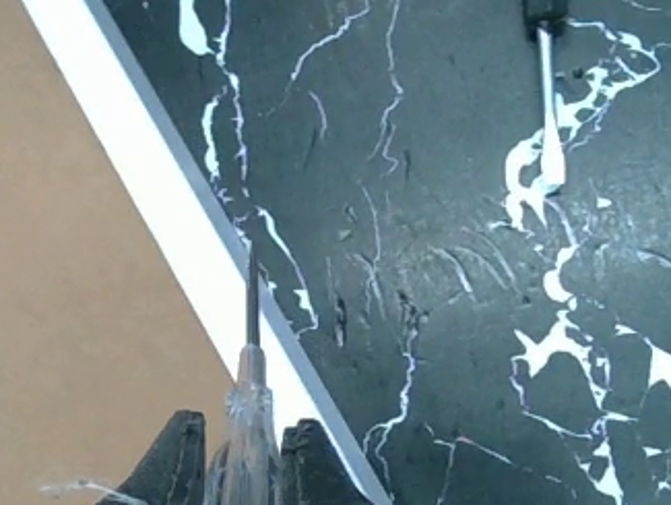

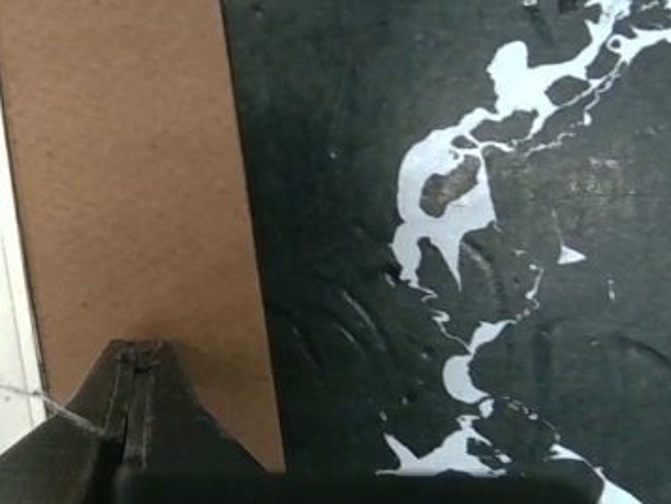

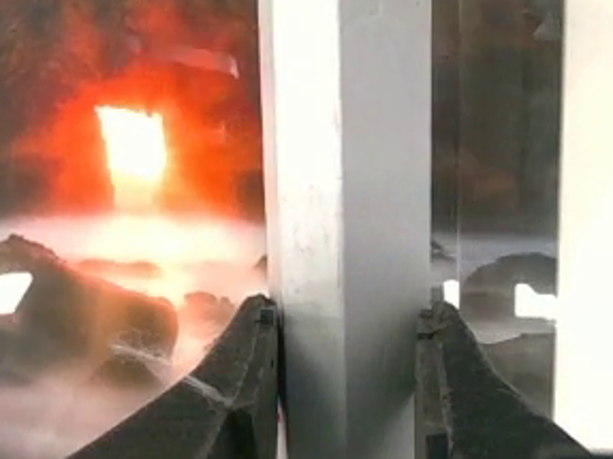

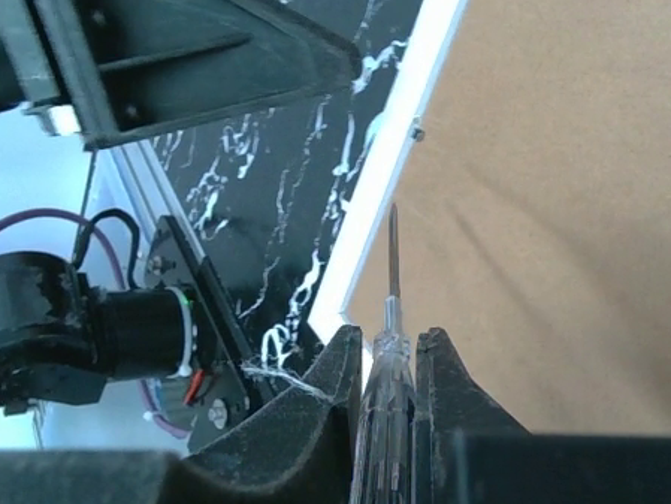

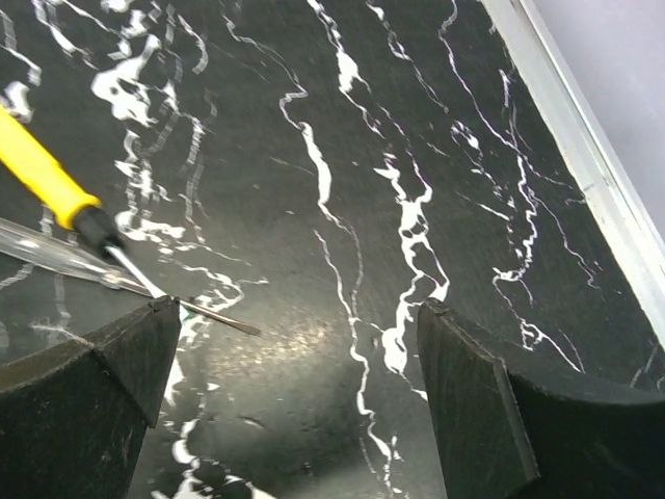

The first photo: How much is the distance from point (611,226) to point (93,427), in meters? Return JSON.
{"estimate_m": 0.172}

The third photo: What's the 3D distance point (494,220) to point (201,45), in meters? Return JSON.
{"estimate_m": 0.101}

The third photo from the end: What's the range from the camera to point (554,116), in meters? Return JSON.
{"estimate_m": 0.256}

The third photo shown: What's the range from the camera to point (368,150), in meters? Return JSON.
{"estimate_m": 0.136}

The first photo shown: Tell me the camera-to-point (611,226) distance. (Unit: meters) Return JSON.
{"estimate_m": 0.273}

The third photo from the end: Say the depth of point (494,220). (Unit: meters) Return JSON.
{"estimate_m": 0.268}

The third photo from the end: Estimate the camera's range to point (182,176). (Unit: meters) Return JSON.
{"estimate_m": 0.290}

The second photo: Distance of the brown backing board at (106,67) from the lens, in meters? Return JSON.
{"estimate_m": 0.129}

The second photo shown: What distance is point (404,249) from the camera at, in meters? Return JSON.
{"estimate_m": 0.143}

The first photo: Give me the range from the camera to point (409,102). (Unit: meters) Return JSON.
{"estimate_m": 0.291}

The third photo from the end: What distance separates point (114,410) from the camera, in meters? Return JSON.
{"estimate_m": 0.319}

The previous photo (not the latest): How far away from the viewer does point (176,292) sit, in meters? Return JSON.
{"estimate_m": 0.469}

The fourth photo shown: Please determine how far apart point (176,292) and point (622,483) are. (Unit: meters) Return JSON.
{"estimate_m": 0.456}

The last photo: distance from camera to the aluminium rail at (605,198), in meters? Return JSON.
{"estimate_m": 0.270}

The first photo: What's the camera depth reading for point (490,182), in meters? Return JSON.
{"estimate_m": 0.283}

